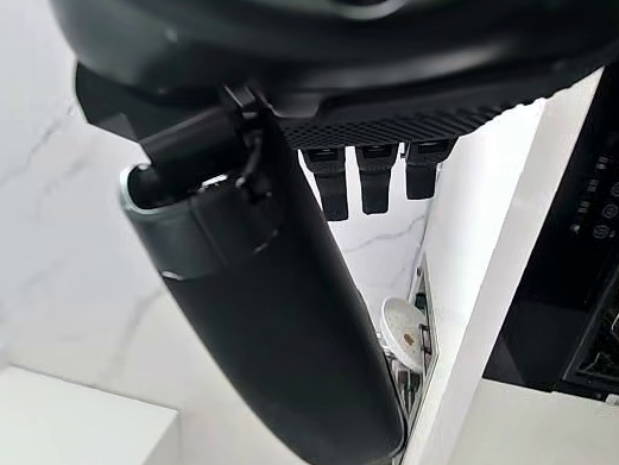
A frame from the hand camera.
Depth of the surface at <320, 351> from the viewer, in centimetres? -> 7.5 cm
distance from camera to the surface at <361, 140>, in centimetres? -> 9.6 cm
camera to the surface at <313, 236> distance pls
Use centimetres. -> 7.1 cm
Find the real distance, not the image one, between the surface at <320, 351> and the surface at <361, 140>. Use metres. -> 0.055 m
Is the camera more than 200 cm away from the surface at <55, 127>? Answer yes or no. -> No
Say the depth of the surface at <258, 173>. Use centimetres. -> 6.3 cm
